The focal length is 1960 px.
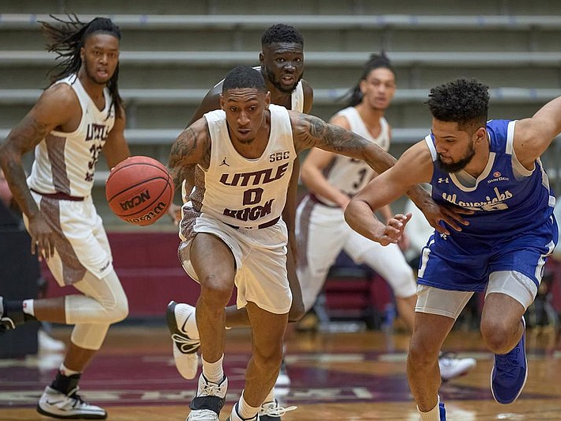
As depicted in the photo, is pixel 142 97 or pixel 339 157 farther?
pixel 142 97

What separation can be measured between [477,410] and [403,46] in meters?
16.2

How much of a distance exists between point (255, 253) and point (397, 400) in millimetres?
3072

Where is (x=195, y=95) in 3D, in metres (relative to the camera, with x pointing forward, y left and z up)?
(25.57, 1.11, 1.50)

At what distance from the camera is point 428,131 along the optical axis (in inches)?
1025

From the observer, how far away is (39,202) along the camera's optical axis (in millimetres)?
11843

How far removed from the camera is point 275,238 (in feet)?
31.5

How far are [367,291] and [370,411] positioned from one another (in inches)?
452

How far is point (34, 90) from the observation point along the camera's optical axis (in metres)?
25.9

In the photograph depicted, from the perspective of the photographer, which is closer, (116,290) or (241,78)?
(241,78)

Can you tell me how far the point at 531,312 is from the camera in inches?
872

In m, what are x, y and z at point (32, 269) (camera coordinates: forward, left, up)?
(15.93, 2.01, -0.48)

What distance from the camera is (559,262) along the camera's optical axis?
73.1 feet

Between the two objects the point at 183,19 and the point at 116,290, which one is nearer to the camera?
the point at 116,290

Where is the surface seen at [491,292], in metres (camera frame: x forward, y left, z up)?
(8.95, -0.96, -0.37)

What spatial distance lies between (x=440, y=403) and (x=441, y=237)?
0.80 metres

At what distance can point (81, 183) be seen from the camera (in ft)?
39.4

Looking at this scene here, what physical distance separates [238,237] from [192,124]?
593 mm

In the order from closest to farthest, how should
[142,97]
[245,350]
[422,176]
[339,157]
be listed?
[422,176] < [339,157] < [245,350] < [142,97]

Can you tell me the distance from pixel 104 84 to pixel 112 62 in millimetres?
140

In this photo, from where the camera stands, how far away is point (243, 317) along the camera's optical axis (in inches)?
429

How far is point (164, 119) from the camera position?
85.9 ft

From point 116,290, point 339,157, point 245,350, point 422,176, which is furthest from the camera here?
point 245,350
